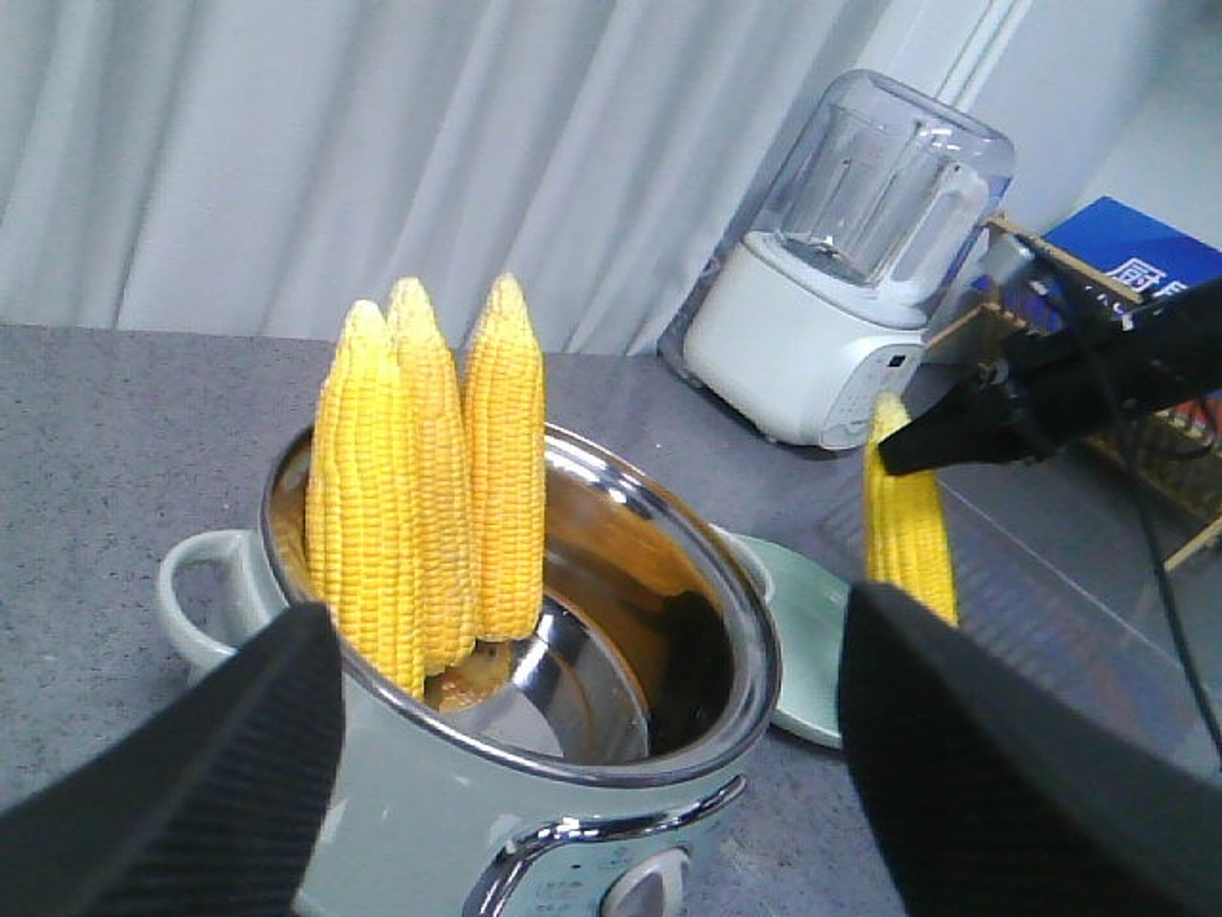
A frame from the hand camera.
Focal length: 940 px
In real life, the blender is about 358 millimeters long.
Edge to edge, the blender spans 211 millimeters.
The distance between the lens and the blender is 942 millimeters.
